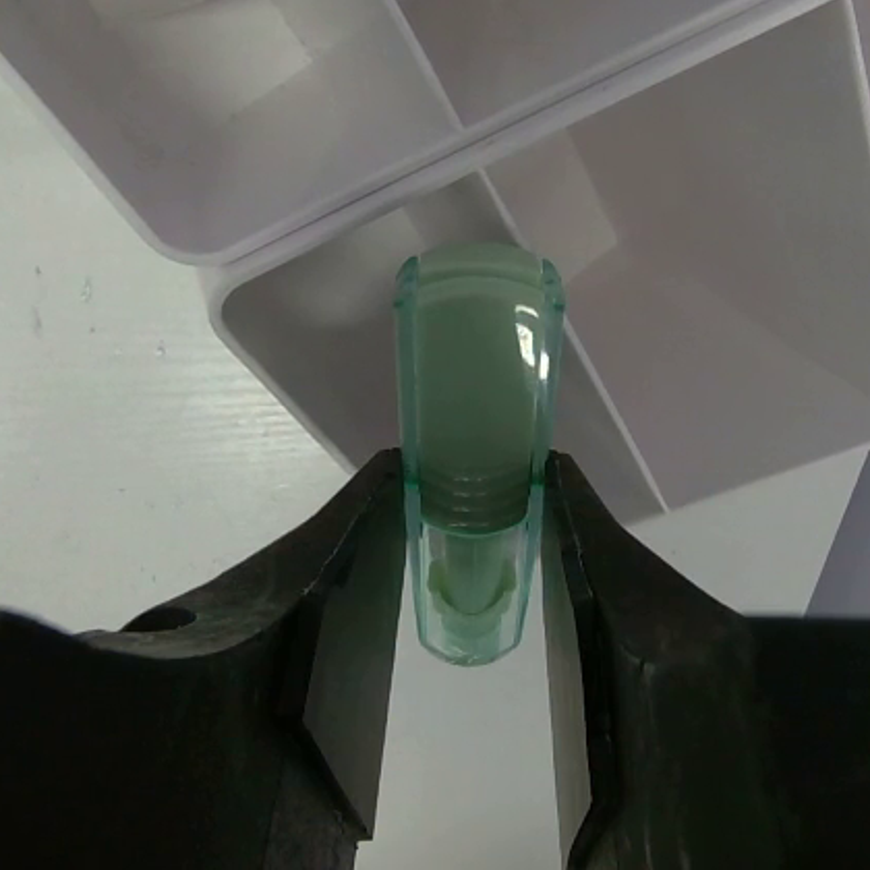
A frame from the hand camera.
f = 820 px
Compute the depth of the white tray located at (552, 94) in camera coordinates. Give it in meters. Around 0.115 m
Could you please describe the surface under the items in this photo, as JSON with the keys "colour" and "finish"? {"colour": "white", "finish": "slightly glossy"}
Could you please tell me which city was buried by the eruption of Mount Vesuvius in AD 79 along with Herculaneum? The city of Pompeii was buried along with Herculaneum in that eruption.
How far does the white tray located at (552, 94) sit to either side of the jaws? Give it in meters. Right: 0.012 m
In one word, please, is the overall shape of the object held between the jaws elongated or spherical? Elongated
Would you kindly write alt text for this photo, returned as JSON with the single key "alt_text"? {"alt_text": "A dark gripper holds a translucent green object over a pale divided container."}
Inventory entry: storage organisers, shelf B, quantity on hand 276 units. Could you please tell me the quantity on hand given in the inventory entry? The quantity on hand is 276 units.
